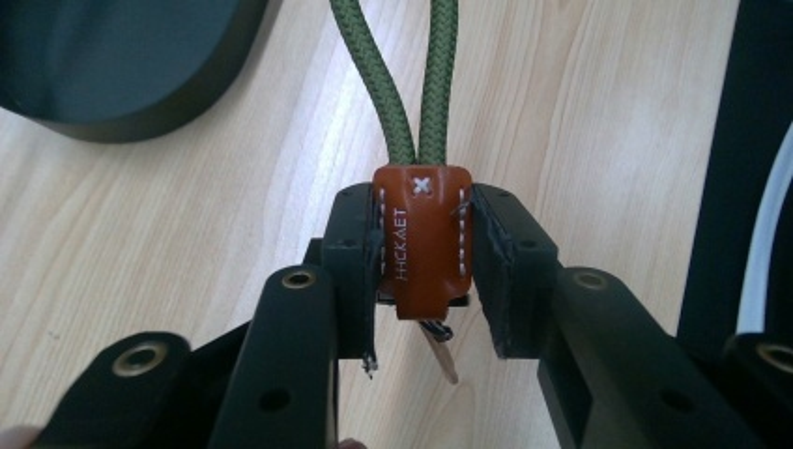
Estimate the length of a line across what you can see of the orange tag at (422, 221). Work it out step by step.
Physical size ≈ 3.9 cm
Opposite edges: (421, 166), (426, 319)
Apparent size = √((426 - 421)² + (319 - 166)²) = 153 px
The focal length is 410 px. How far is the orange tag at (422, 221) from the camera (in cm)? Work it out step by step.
Depth = focal length × physical size / apparent size = 410 × 3.9 / 153 = 10.5 cm
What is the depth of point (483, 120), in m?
0.228
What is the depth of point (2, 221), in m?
0.216
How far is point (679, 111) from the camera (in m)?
0.230
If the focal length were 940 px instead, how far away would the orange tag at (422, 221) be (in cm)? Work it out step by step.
Depth = focal length × physical size / apparent size = 940 × 3.9 / 153 = 24.0 cm
